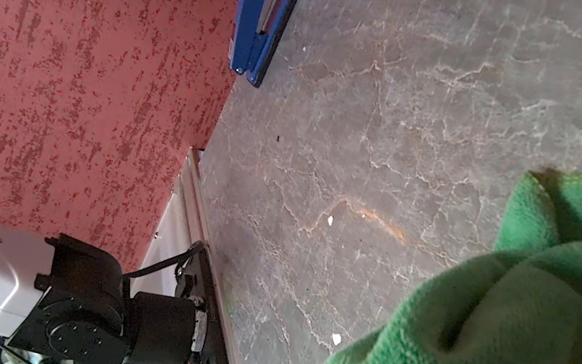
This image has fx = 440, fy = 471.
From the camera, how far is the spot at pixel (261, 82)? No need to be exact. Approx. 0.52 m
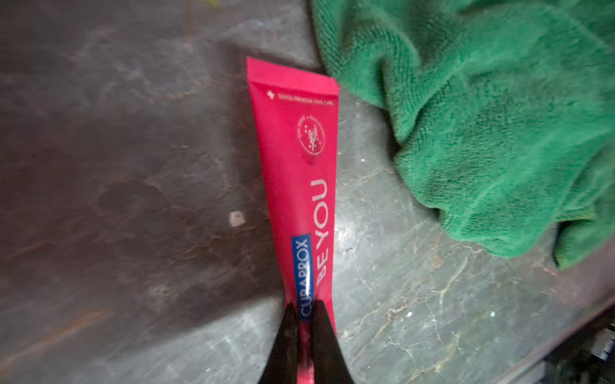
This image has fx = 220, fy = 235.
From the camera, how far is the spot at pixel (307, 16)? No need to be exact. Approx. 0.10 m
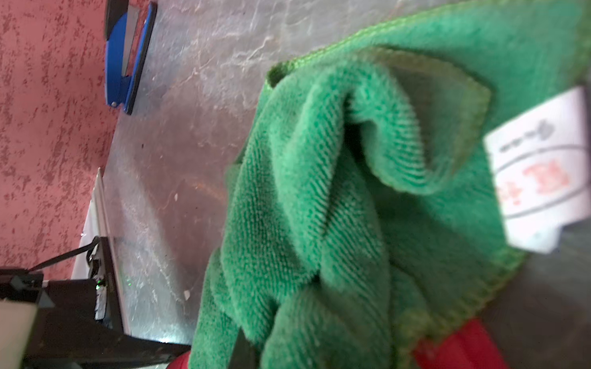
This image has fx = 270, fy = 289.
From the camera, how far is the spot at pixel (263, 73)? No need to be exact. Approx. 0.17 m
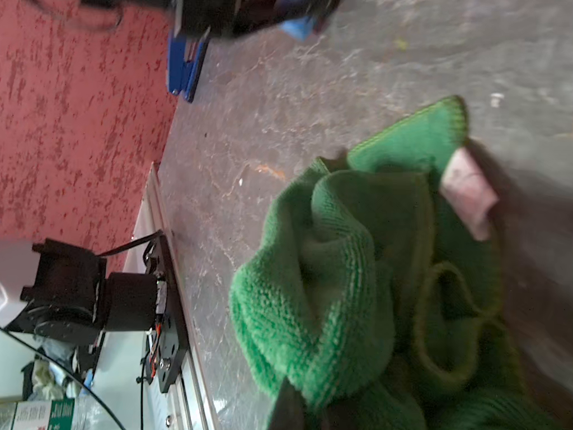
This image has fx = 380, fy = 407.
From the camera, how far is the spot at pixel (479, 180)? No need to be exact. Approx. 0.14 m
